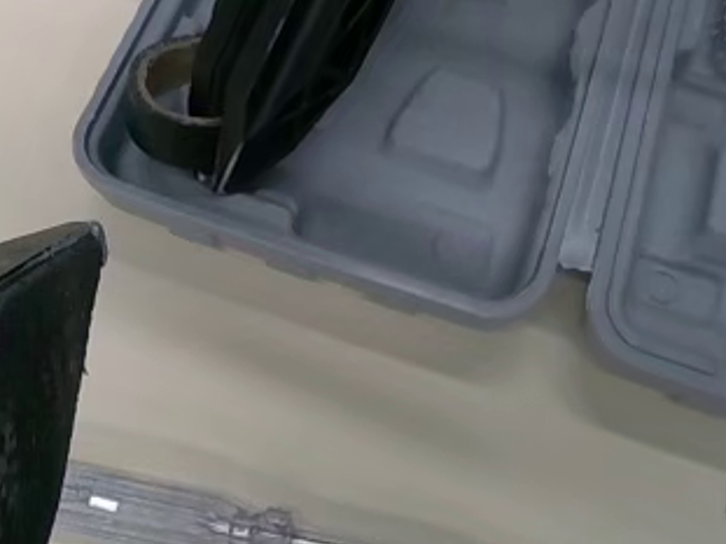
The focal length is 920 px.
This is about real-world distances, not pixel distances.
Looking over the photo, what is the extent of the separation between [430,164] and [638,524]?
96mm

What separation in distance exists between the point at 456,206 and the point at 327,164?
0.034 metres

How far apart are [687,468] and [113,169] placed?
152 millimetres

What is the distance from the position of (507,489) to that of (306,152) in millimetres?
93

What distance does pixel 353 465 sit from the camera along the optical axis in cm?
21.4

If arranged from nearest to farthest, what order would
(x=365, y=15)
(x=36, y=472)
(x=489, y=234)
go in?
1. (x=36, y=472)
2. (x=365, y=15)
3. (x=489, y=234)

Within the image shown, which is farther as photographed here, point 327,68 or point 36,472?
point 327,68

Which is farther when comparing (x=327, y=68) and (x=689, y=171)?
(x=689, y=171)

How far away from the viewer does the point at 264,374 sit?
0.220 meters

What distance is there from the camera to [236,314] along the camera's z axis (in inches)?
8.84

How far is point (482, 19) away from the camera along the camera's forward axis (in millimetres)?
250

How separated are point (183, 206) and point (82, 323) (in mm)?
121

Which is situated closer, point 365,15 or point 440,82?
point 365,15

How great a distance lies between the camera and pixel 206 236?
0.727ft

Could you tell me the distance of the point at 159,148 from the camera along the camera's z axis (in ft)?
0.700

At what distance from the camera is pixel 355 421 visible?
0.218 m

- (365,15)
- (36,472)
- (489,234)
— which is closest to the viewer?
(36,472)

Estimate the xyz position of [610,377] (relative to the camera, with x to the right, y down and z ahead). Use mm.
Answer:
(58, 24, 223)

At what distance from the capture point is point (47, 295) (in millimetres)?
83

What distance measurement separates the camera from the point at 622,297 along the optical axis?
20.7 cm

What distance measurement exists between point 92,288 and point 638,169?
158 mm

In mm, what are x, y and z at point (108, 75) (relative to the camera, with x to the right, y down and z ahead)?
(-63, -48, 222)

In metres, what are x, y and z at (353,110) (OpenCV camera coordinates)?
(-0.003, -0.042, 0.237)
